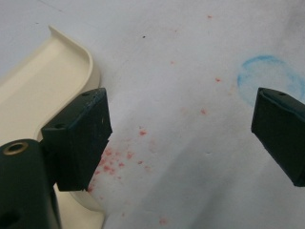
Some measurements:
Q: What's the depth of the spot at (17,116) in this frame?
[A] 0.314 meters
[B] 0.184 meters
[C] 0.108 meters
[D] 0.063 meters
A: B
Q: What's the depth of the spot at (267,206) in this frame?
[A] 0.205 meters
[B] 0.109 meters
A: B
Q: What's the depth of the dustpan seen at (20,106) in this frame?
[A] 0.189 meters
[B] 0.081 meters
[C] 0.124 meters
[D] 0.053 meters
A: A
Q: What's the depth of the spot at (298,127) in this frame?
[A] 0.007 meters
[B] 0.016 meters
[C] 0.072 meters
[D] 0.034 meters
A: C
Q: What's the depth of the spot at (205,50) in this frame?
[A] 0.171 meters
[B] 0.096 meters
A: A
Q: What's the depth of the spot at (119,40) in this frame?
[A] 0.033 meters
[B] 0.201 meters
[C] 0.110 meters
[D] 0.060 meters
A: B
